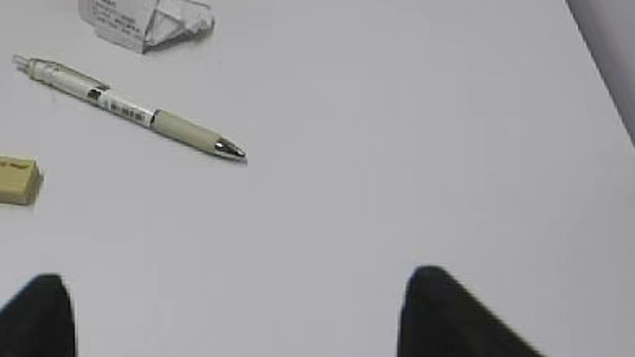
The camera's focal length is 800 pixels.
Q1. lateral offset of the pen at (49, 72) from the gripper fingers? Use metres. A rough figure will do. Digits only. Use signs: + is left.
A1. 0.10

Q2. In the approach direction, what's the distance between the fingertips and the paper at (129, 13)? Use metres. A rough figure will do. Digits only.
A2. 0.36

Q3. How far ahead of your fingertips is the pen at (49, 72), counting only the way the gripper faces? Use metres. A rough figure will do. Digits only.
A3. 0.33

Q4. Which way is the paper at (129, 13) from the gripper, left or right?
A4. left

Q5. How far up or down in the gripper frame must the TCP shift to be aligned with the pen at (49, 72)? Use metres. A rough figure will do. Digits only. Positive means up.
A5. -0.07

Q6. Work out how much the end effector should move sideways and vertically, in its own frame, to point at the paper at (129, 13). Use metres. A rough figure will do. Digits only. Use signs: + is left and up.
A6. 0.06, -0.04

